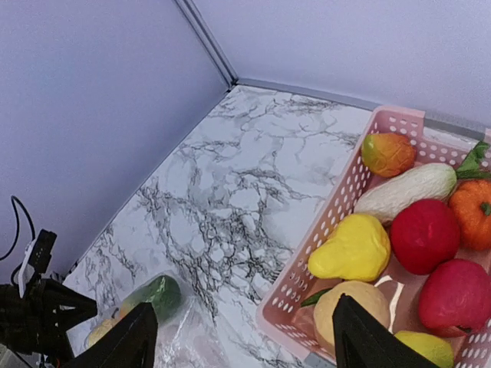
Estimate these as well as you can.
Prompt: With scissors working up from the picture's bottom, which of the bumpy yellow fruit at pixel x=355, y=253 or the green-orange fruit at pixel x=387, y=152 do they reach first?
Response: The bumpy yellow fruit

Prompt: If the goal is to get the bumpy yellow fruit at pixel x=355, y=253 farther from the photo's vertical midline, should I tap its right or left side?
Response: Left

